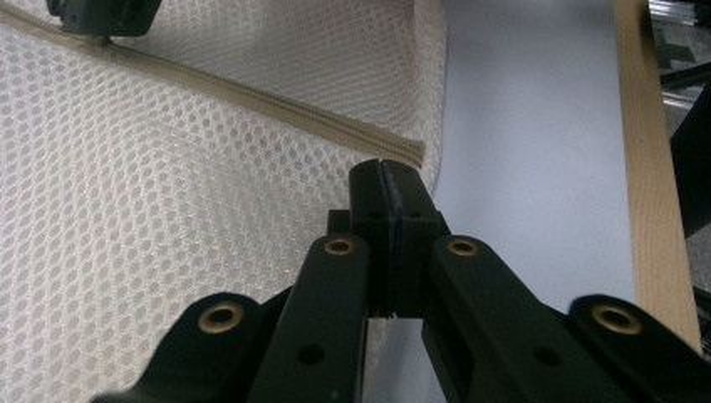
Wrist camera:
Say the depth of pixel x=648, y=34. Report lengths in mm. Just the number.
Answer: 180
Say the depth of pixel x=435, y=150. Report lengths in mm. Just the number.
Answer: 120
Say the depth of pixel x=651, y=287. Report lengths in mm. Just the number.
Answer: 121
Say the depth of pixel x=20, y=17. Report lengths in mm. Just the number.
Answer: 134
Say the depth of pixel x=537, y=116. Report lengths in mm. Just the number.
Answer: 138
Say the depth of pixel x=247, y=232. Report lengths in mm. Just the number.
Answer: 103
